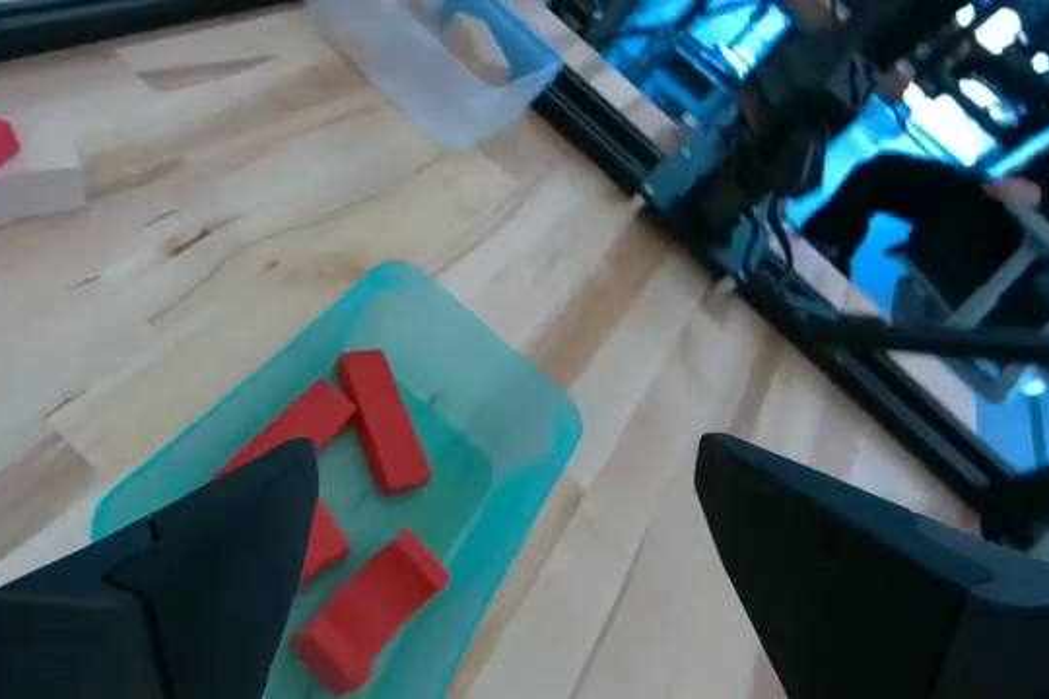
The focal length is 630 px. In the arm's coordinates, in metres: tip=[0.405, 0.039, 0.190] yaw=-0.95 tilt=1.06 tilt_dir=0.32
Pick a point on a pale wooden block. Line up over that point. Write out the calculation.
Pale wooden block: pixel (32, 187)
Going straight down, the gripper lands at: (251, 665)
Error right in the picture ≈ -0.142 m
Error up in the picture ≈ 0.188 m
Picture right, in the arm's axes = (cos(yaw), sin(yaw)) = (cos(-0.95), sin(-0.95)) = (0.582, -0.813)
Picture up, in the arm's axes = (-sin(yaw), cos(yaw)) = (0.813, 0.582)
Move = error right · picture right + error up · picture up = -0.142 · (0.582, -0.813) + 0.188 · (0.813, 0.582) = (0.070, 0.225) m
New position = tip + move = (0.405, 0.039) + (0.070, 0.225) = (0.475, 0.264) m
Distance to move = √(0.070² + 0.225²) = 0.236 m
Lined up before the move (within 0.02 m)? 0.236 ≥ 0.02, so no
